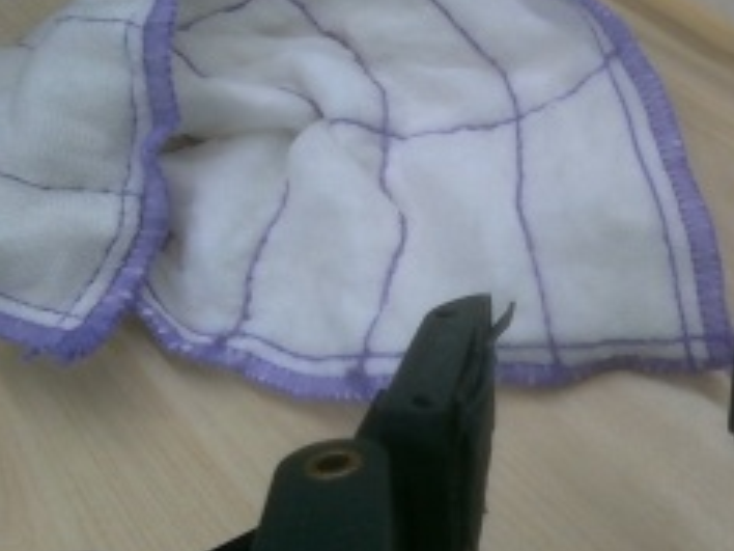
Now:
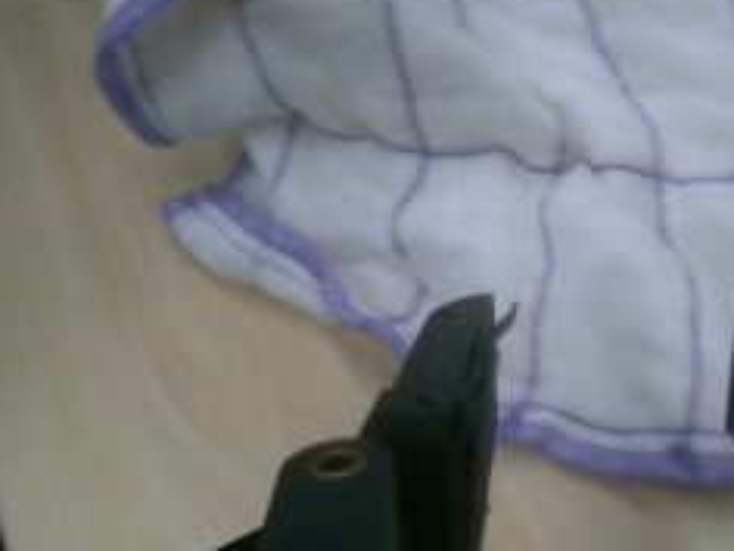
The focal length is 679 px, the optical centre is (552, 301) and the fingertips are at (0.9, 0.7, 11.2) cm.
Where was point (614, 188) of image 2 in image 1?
[338, 139]
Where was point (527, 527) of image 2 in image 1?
[202, 444]
